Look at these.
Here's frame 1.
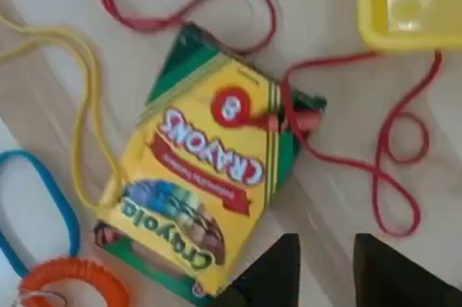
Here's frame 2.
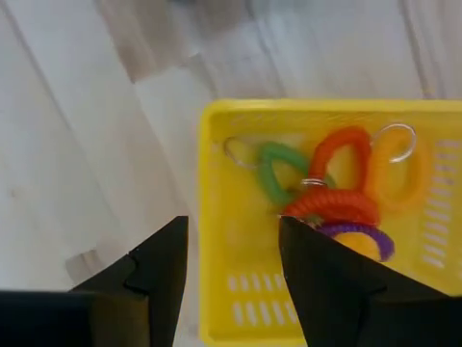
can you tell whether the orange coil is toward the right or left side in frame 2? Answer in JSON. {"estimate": "right"}
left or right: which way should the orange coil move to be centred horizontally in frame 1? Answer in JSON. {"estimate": "right"}
